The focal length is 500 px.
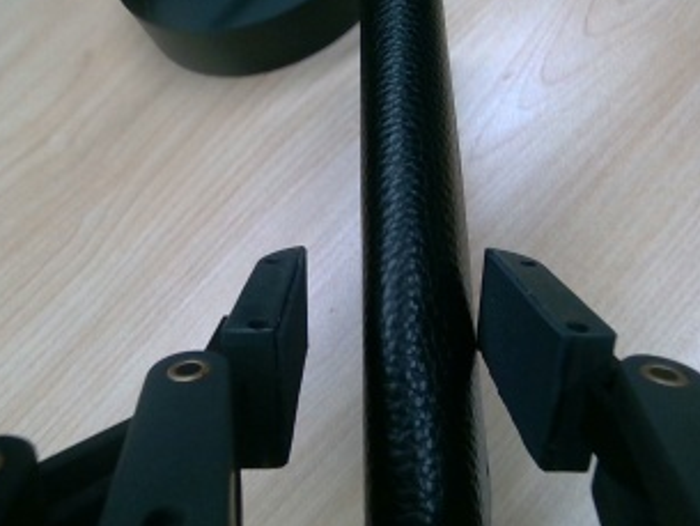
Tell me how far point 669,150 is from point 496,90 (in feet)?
0.232

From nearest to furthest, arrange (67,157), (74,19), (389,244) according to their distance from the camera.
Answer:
(389,244), (67,157), (74,19)

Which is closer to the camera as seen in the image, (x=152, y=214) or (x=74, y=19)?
(x=152, y=214)

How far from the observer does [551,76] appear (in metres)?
0.211

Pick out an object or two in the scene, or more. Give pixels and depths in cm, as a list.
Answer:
- case (411, 157): 11.0 cm

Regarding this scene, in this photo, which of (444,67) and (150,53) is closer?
(444,67)

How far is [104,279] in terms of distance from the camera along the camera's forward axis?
0.746 feet

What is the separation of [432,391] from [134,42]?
0.278 m

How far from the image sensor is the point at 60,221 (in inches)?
9.67

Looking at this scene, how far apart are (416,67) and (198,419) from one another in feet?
0.333

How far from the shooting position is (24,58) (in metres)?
0.297

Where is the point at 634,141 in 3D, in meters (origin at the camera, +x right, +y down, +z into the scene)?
(0.110, -0.047, 0.192)

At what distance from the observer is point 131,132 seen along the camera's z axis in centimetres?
25.5

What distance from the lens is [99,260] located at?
0.760 feet

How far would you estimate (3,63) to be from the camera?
0.300 m

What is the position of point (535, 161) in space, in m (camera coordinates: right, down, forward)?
(0.074, -0.040, 0.199)

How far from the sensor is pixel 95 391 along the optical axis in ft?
0.684

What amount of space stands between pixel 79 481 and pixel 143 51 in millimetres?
268
